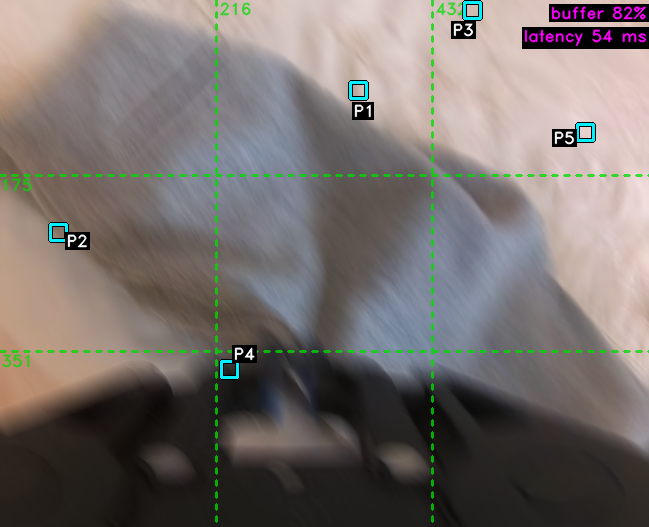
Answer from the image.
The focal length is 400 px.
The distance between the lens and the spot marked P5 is 0.383 metres.
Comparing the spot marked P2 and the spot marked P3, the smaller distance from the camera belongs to the spot marked P2.
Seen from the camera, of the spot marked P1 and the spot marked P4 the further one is the spot marked P1.
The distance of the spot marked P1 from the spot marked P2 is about 0.251 metres.
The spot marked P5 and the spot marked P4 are 0.476 metres apart.
